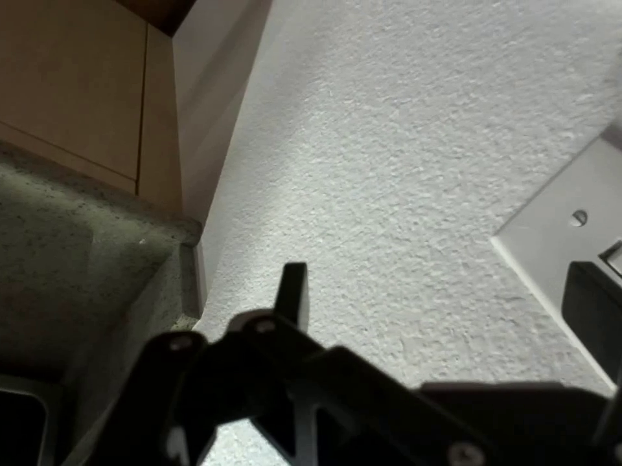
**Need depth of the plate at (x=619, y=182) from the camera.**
about 0.19 meters

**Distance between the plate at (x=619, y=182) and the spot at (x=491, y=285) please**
about 0.07 meters

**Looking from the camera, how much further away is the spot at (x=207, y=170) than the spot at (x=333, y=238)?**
about 0.26 meters

